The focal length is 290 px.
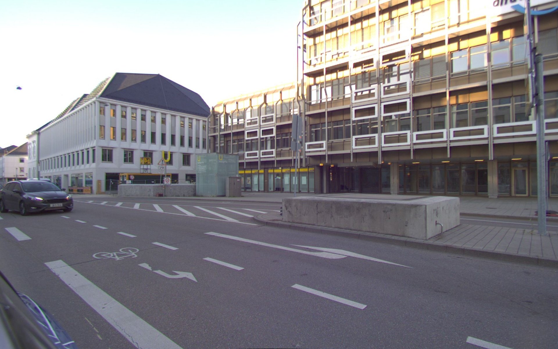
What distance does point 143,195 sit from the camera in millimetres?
27728

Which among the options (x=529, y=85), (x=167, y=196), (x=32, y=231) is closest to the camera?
(x=529, y=85)

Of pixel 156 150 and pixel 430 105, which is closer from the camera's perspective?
pixel 430 105

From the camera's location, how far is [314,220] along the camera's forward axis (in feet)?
25.3

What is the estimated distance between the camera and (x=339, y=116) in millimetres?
27808

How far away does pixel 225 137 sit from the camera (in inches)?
1621

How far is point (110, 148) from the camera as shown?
1642 inches

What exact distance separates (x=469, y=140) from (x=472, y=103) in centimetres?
283

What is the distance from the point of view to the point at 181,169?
5010 cm

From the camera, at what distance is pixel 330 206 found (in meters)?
7.42

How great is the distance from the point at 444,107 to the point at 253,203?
16.8m

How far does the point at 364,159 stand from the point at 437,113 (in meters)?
6.69

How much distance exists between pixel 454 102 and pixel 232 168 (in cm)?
1960

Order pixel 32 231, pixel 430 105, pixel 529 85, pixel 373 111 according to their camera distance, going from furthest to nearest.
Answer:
pixel 373 111, pixel 430 105, pixel 32 231, pixel 529 85

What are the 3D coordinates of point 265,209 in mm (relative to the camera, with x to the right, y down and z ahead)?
(-460, 1795, 14923)

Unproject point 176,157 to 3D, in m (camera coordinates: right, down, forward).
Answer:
(-16.77, -2.65, 49.35)

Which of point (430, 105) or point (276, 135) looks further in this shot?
point (276, 135)

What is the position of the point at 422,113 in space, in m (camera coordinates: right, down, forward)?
(12.73, -5.04, 24.96)

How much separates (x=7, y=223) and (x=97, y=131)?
35061 millimetres

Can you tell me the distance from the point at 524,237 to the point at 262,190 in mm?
31861

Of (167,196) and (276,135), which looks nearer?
(167,196)

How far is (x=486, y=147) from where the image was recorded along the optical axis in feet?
68.1

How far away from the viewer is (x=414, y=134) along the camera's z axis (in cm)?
2272
